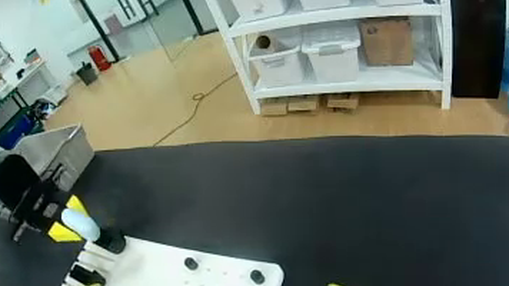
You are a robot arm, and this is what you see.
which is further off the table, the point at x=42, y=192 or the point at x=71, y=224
point at x=42, y=192
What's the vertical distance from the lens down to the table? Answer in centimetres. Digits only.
27.3
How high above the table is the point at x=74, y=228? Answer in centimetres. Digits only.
7.5
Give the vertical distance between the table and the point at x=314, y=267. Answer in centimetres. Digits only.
0.0
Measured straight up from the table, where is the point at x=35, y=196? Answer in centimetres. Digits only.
10.9
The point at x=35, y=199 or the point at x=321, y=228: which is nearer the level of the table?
point at x=321, y=228
